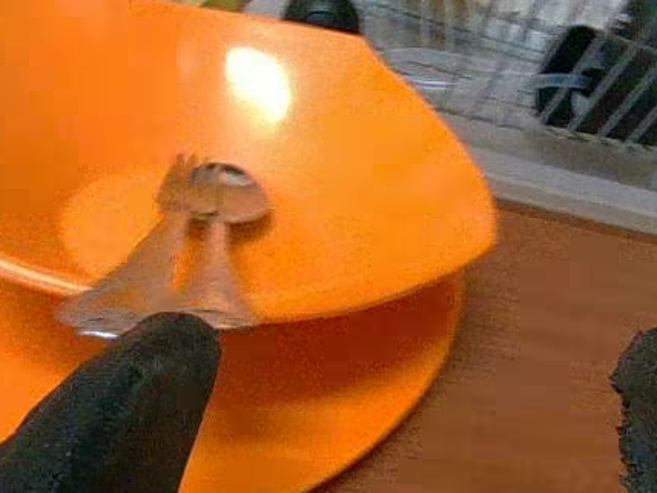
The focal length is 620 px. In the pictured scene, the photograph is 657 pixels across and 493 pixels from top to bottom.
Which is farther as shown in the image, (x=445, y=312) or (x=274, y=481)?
(x=445, y=312)

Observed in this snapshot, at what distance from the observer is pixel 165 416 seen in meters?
0.079

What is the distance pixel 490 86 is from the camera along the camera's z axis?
1.200 ft

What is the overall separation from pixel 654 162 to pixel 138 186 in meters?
0.336

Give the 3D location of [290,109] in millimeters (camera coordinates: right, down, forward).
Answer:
(-16, -59, 275)

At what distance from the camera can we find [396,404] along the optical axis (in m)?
0.190

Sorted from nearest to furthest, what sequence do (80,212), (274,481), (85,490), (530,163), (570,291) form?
(85,490) → (274,481) → (80,212) → (570,291) → (530,163)

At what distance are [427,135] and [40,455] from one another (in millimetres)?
204

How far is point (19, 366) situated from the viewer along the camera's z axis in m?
0.178

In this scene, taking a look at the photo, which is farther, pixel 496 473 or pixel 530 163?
pixel 530 163

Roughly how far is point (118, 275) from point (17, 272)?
0.021 m

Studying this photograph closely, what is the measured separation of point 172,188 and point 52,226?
4.5 centimetres

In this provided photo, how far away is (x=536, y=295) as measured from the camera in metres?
0.276

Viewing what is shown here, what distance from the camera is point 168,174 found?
9.95 inches

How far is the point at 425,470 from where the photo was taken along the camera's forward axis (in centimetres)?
18.8

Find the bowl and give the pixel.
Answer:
[68,120]

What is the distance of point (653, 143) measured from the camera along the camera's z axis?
402 mm

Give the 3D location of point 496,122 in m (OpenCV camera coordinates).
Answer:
(0.107, -0.079, 0.390)
